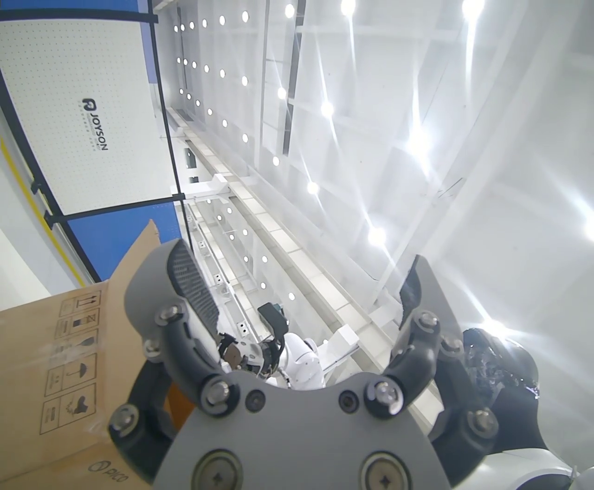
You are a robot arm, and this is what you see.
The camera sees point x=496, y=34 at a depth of 10.1 feet.
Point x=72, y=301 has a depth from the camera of 0.9 feet.
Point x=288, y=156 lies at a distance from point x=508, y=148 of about 21.8 feet.
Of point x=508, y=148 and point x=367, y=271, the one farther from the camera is point x=367, y=271.
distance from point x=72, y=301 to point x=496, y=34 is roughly 18.5 feet
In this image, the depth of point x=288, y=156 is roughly 28.1 feet.
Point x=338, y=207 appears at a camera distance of 25.4 feet.
